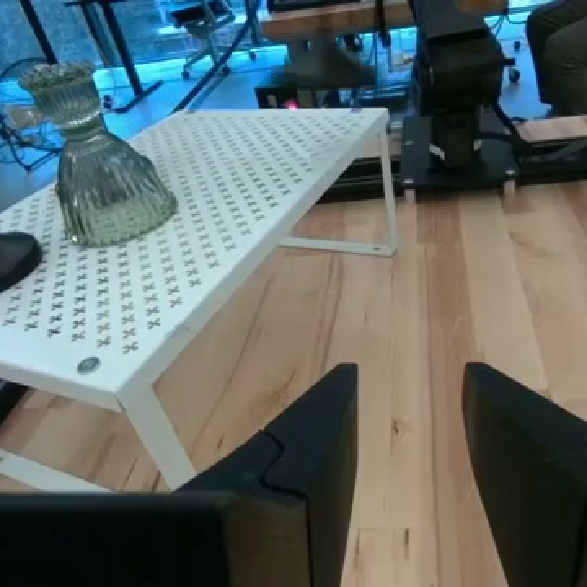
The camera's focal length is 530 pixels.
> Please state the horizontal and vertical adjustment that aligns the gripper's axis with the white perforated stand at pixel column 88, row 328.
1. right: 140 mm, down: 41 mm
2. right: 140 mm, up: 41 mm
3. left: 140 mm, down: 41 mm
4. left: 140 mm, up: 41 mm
3. left: 140 mm, down: 41 mm
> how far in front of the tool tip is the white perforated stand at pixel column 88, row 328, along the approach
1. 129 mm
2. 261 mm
1. 129 mm
